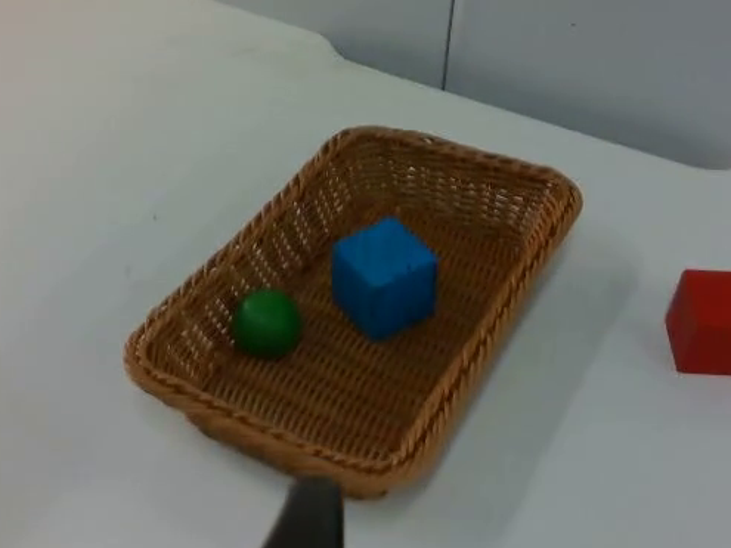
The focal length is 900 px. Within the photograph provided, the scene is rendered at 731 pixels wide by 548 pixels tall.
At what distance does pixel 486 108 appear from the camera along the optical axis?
819mm

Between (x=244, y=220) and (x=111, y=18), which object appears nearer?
(x=244, y=220)

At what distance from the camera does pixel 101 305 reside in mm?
624

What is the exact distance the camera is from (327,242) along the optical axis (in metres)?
0.661

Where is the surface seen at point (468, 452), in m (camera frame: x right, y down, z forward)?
(0.063, 0.109, 0.548)

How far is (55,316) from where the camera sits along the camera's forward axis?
615 millimetres

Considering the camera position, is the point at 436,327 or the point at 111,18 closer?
the point at 436,327

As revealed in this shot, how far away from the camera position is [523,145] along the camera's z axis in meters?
0.780

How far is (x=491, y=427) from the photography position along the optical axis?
0.563 meters

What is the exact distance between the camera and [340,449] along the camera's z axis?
532 mm

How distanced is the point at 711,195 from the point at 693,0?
0.495 ft

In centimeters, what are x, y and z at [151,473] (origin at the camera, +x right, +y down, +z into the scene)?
(-12.7, 11.8, 52.8)

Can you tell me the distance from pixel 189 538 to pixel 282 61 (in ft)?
1.667

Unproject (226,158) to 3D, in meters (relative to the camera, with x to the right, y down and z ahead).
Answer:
(-0.116, -0.096, 0.751)

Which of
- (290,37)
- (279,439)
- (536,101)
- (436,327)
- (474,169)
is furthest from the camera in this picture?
(290,37)

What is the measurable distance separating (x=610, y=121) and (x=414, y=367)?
35.4cm

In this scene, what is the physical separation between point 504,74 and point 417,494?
0.445m

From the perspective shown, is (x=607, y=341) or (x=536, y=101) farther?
(x=536, y=101)

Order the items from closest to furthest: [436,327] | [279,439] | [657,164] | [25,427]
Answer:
[279,439]
[25,427]
[436,327]
[657,164]

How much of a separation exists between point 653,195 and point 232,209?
335 mm

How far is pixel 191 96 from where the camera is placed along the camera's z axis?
817 mm

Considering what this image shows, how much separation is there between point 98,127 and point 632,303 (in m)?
0.463

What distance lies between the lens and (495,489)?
53.0 centimetres
